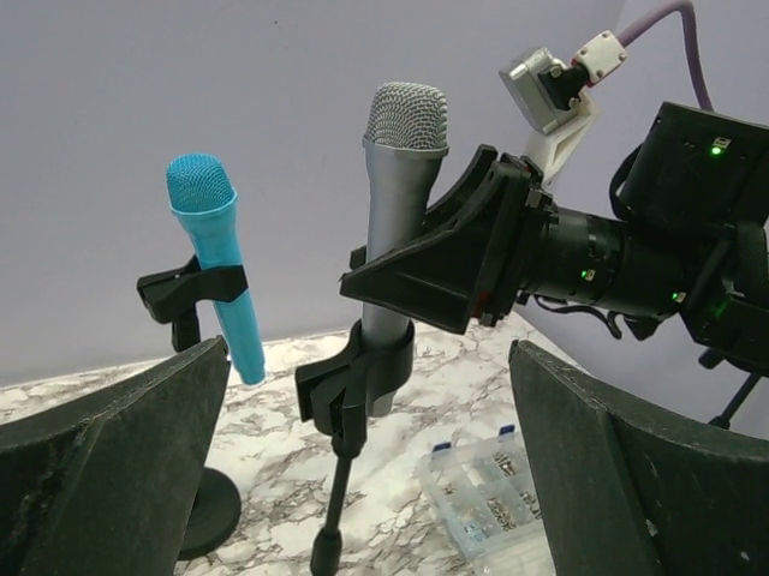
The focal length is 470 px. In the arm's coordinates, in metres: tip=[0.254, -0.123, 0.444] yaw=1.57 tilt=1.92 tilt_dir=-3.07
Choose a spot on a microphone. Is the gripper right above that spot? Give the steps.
Microphone: at (398, 216)
Going straight down, the gripper lands: below the picture
Gap right in the picture ≈ 0.014 m
Gap up in the picture ≈ 0.143 m
Picture right, in the arm's axes = (cos(yaw), sin(yaw)) = (cos(1.57), sin(1.57)) = (0.001, 1.000)
Picture up, in the arm's axes = (-sin(yaw), cos(yaw)) = (-1.000, 0.001)
Move = gap right × picture right + gap up × picture up = 0.014 × (0.001, 1.000) + 0.143 × (-1.000, 0.001) = (-0.143, 0.014) m
Goal = tip + move = (0.254, -0.123) + (-0.143, 0.014) = (0.111, -0.109) m
Length of the move = √((-0.143)² + 0.014²) = 0.144 m
Lined up (within 0.02 m)? 0.144 ≥ 0.02, so no
